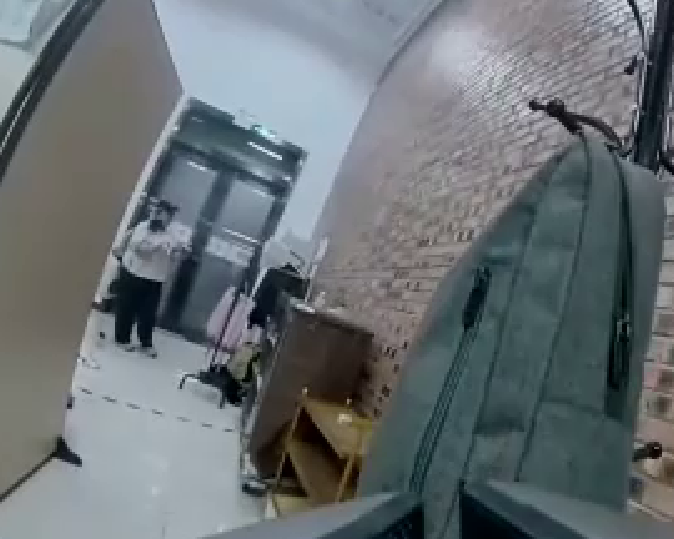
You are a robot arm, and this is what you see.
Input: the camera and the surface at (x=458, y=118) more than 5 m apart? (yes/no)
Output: No.
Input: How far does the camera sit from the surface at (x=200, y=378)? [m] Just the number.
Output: 3.596
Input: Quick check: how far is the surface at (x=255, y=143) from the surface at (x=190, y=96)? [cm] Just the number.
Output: 95.2
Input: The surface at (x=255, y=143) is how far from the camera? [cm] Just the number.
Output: 460.4
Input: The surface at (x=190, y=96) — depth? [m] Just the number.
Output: 4.369
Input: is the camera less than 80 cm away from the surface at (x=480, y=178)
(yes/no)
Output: No.
